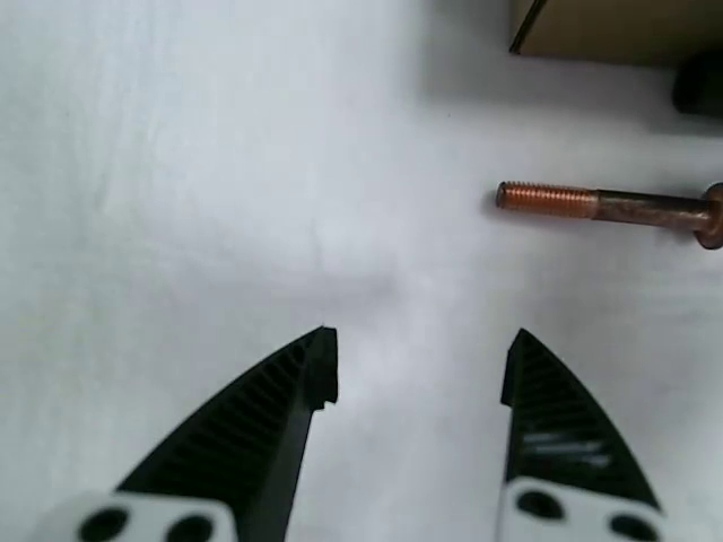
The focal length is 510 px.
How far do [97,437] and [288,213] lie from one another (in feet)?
0.30

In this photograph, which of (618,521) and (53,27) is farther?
(53,27)

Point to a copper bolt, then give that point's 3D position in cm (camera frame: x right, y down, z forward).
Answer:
[611,208], at (7.7, -1.9, 15.8)

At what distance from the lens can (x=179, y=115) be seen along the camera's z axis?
0.574ft

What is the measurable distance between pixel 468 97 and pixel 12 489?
194mm

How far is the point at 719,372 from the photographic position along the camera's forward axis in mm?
163

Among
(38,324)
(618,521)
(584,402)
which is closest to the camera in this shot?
(618,521)

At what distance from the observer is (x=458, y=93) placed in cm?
17.5

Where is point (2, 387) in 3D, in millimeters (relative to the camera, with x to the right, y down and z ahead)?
(-115, 37, 163)

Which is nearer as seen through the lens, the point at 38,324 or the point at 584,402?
the point at 584,402

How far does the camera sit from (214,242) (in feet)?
0.55

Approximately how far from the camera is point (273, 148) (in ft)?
0.57

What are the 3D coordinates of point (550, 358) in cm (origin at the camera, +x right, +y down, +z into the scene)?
(4.3, 2.0, 11.7)

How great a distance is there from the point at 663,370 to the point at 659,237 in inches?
1.70

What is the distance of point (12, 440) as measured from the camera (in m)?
0.16

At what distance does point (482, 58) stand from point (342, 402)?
4.96 inches

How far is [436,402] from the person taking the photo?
16.2 cm

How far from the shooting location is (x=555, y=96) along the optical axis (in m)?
0.17
